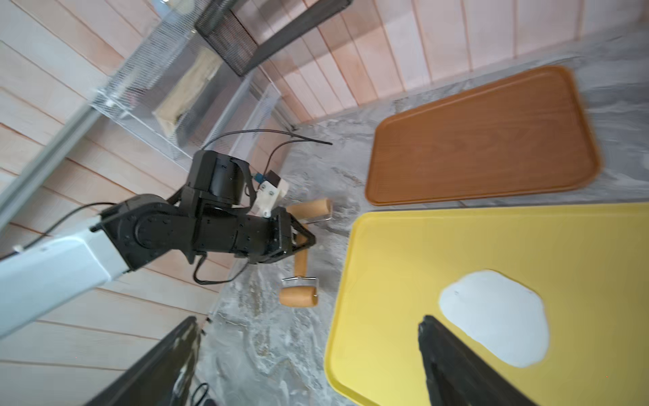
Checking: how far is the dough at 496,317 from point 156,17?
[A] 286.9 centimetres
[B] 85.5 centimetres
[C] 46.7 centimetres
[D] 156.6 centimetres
B

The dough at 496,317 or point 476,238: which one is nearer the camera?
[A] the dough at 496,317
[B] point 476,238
A

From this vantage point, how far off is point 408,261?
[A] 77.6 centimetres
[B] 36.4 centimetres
B

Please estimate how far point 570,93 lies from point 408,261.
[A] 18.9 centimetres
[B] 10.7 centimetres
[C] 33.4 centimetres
C

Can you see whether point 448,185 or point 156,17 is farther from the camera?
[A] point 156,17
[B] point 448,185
A

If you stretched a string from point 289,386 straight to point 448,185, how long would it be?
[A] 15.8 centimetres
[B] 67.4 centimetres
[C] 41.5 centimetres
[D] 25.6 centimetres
C

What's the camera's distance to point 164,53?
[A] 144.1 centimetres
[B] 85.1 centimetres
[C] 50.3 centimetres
C

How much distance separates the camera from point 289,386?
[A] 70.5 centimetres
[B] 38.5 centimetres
B

